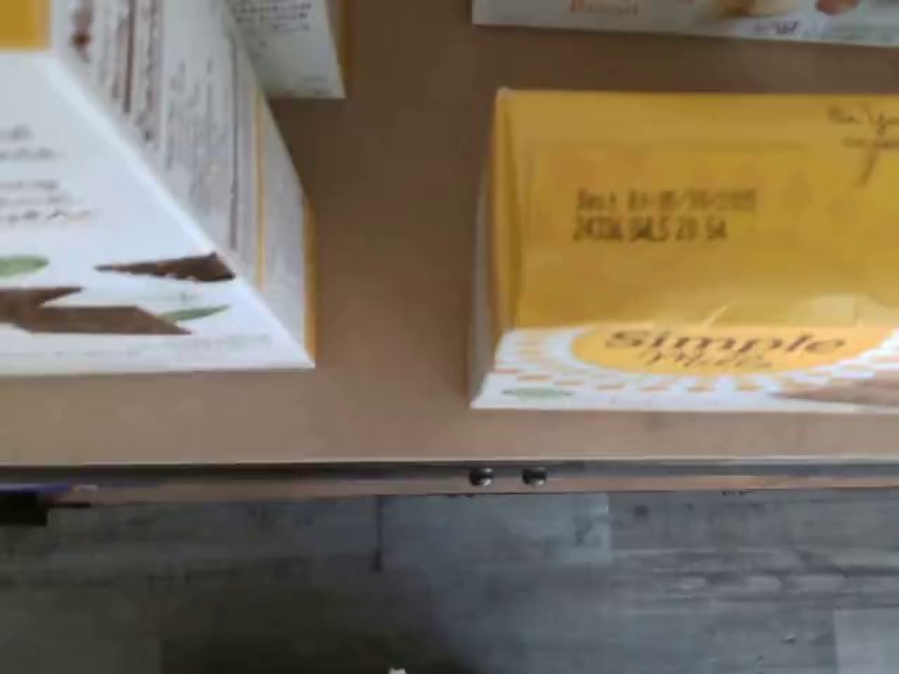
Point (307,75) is 18 mm above the shelf.
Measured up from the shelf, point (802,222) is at 138 mm.
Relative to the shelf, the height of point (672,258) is 138 mm.
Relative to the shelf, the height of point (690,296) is 136 mm.
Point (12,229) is 149 mm above the shelf.
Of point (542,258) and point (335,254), point (542,258) is higher.
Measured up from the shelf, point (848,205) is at 137 mm.
